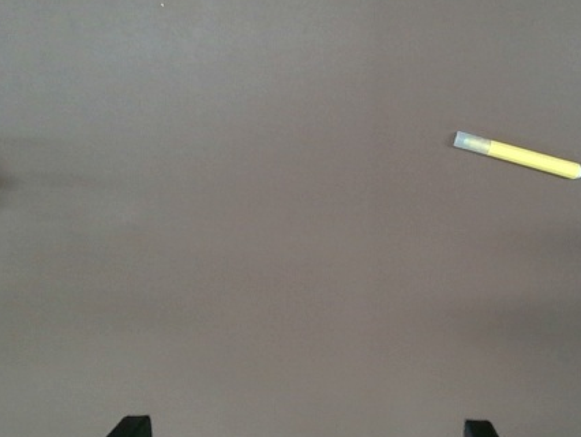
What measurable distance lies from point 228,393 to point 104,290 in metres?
0.19

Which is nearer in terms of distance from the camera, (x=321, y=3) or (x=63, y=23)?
(x=321, y=3)

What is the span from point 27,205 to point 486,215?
0.52m

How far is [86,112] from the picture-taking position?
0.60 metres

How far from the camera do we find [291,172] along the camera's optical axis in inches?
22.55

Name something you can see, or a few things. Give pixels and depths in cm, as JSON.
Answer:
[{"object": "yellow pen", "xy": [518, 157], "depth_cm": 51.9}]

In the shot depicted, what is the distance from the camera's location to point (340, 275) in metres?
0.59

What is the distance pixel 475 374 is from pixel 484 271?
12.5 centimetres

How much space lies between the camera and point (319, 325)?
602 millimetres

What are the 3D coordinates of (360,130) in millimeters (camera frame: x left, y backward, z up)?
(-74, -550, 91)

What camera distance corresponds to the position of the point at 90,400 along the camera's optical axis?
681mm

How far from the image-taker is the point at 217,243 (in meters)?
0.60

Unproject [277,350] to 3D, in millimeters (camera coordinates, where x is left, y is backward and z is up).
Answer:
(14, -619, -155)

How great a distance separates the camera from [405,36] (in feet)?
1.71

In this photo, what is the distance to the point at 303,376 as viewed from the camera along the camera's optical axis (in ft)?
2.03

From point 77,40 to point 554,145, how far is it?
1.673 ft

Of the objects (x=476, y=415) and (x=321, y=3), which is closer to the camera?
(x=321, y=3)
